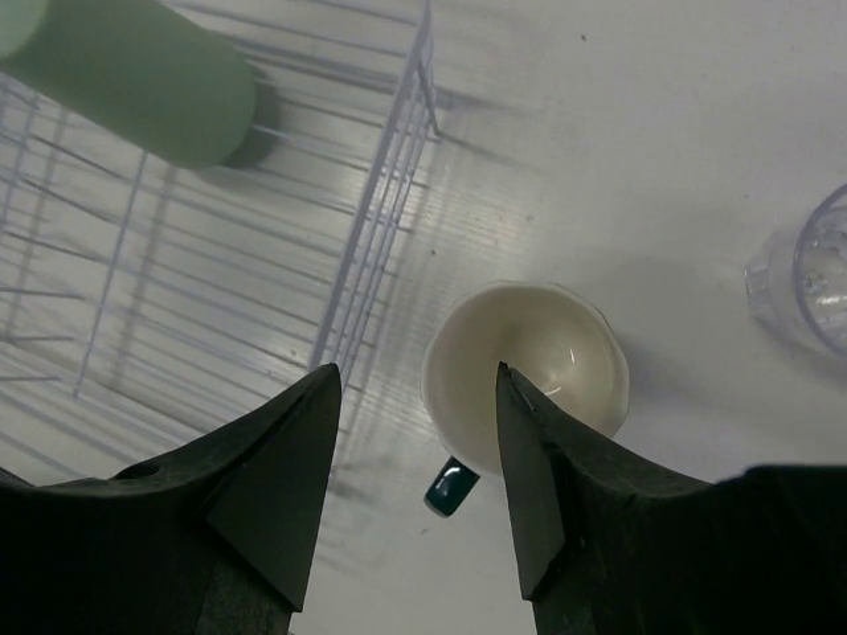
Looking at the pale green tumbler located at (163, 82) and the rack located at (168, 294), the one lying farther from the gripper's fingertips is the rack.
In this picture, the mug located at (575, 367) is positioned, with respect to the pale green tumbler located at (163, 82), to the right.
the on-screen vertical direction for getting the pale green tumbler located at (163, 82) to the mug located at (575, 367) is down
